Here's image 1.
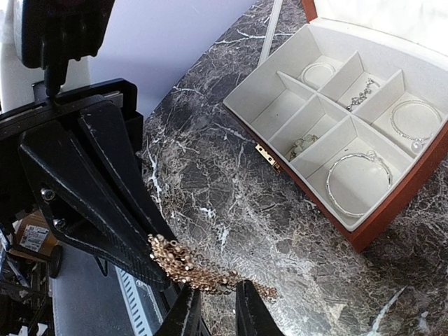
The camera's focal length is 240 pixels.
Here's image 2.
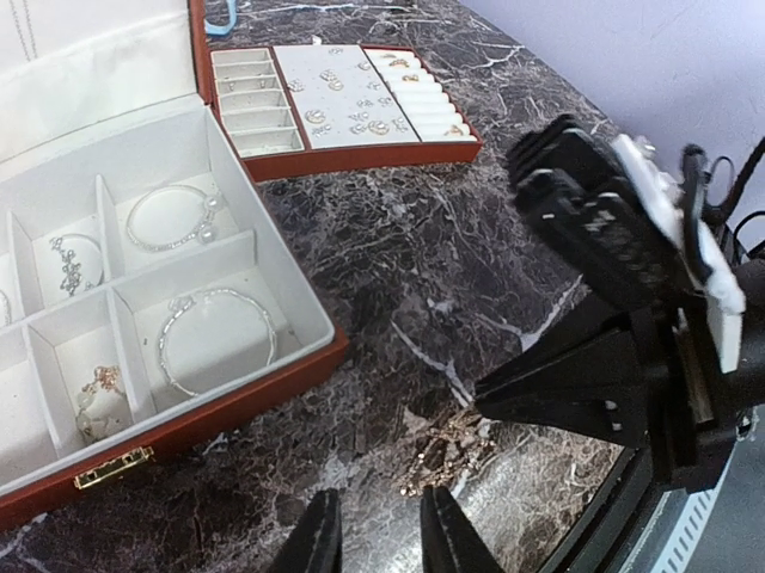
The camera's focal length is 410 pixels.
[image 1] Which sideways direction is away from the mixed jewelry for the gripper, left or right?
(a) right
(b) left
b

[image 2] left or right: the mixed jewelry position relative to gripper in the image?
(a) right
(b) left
b

